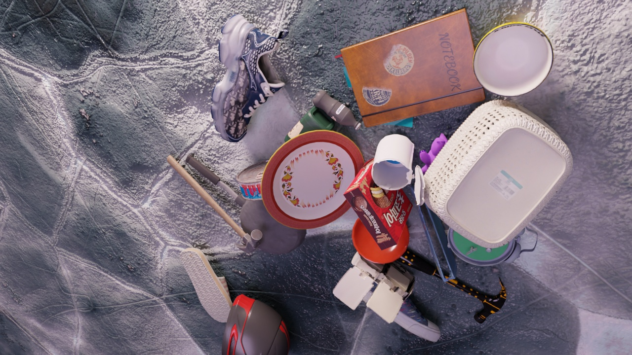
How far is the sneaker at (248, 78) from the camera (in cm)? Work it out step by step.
Edges: (243, 16), (226, 140)
Physical size parallel to the image plane ≈ 26.0 cm
Size in the image = √((243 − 226)² + (140 − 16)²) = 125 px
Focal length ≈ 450 px
Depth = focal length × physical size / size in the image = 450 × 26.0 / 125 = 93.6 cm
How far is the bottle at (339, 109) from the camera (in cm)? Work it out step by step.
Edges: (315, 94), (359, 128)
Physical size parallel to the image plane ≈ 11.2 cm
Size in the image = √((359 − 315)² + (128 − 94)²) = 56 px
Depth = focal length × physical size / size in the image = 450 × 11.2 / 56 = 90.0 cm
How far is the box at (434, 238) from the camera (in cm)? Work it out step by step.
Edges: (425, 204), (451, 279)
Physical size parallel to the image plane ≈ 16.3 cm
Size in the image = √((451 − 425)² + (279 − 204)²) = 79 px
Depth = focal length × physical size / size in the image = 450 × 16.3 / 79 = 92.8 cm
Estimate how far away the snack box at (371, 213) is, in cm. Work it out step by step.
Edges: (358, 172), (401, 235)
Physical size parallel to the image plane ≈ 15.2 cm
Size in the image = √((401 − 358)² + (235 − 172)²) = 76 px
Depth = focal length × physical size / size in the image = 450 × 15.2 / 76 = 90.0 cm
